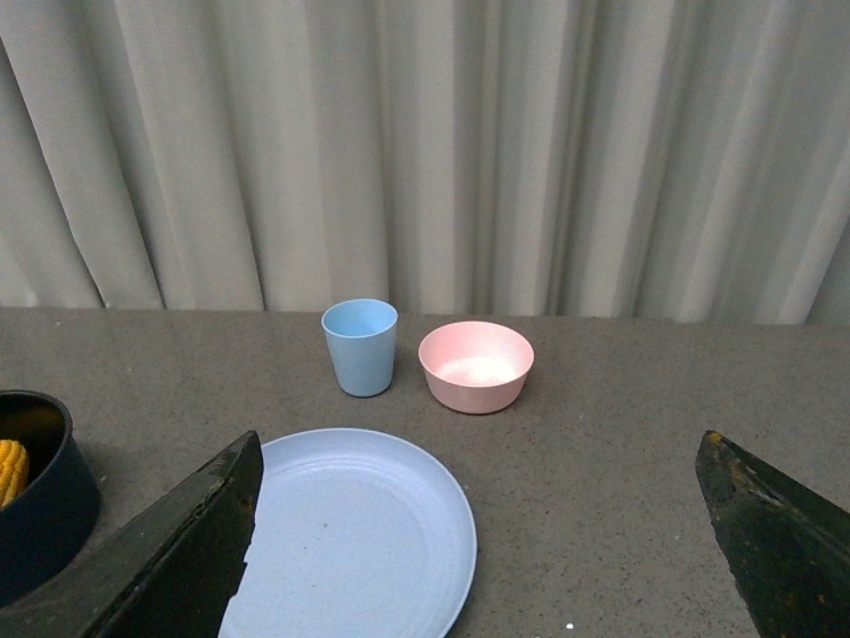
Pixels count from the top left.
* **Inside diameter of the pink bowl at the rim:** 11.7 centimetres
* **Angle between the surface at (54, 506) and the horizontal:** 86 degrees
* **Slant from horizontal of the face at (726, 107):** 90 degrees
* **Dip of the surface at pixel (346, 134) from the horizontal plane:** 89 degrees
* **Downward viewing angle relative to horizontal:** 29 degrees
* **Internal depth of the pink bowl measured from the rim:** 4.3 centimetres
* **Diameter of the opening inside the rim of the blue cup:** 7.3 centimetres
